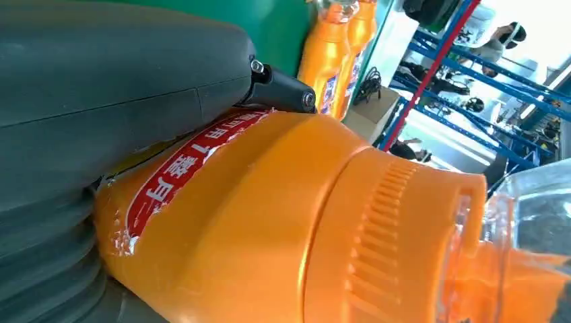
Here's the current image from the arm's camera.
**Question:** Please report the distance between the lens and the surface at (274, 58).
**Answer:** 42.2 cm.

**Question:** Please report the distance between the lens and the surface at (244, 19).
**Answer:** 32.8 cm.

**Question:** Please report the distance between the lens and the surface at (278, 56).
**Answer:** 42.7 cm.

